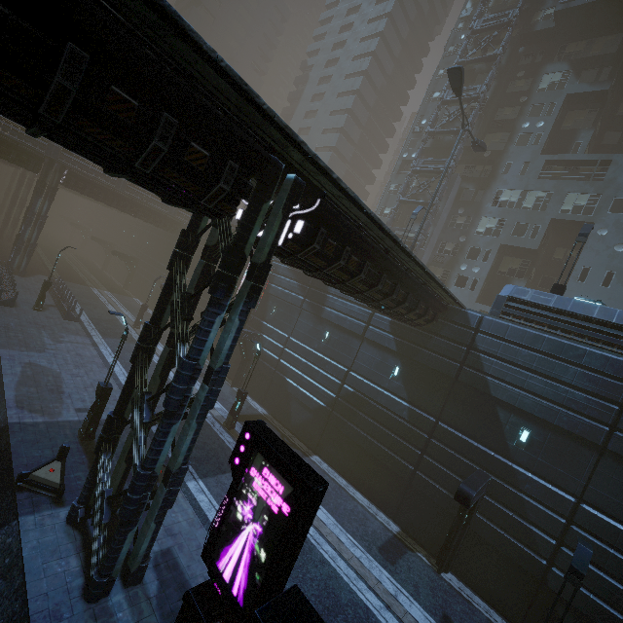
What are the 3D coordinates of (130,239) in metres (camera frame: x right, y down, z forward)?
(-29.09, -11.53, 50.19)

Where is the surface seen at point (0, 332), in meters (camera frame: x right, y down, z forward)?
(-19.06, 1.28, 19.09)

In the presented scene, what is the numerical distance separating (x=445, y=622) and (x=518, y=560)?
4.14 m

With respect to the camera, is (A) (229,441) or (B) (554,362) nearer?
(B) (554,362)

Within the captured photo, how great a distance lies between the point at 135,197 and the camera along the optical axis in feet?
116

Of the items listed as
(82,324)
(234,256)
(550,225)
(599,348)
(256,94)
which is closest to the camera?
(256,94)

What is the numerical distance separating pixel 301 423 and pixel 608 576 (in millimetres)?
15693

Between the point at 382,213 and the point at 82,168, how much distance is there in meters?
32.8

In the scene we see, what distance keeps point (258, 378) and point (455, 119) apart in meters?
33.0

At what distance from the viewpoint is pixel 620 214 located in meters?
24.7

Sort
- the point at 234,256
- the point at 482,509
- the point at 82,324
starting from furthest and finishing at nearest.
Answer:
1. the point at 82,324
2. the point at 482,509
3. the point at 234,256

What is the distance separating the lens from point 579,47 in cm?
2931

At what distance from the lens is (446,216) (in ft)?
109

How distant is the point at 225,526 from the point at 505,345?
1440 centimetres

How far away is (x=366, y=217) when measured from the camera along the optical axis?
9.12 meters

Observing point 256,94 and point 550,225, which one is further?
point 550,225

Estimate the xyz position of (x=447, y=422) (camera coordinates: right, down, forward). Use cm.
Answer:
(713, 585, 1636)

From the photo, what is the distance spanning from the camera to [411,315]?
50.6 ft

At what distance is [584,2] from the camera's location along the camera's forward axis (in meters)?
27.1

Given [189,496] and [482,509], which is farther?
[482,509]

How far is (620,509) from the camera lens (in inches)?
467

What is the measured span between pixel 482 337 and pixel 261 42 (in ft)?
253

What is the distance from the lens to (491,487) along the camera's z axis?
46.8 ft
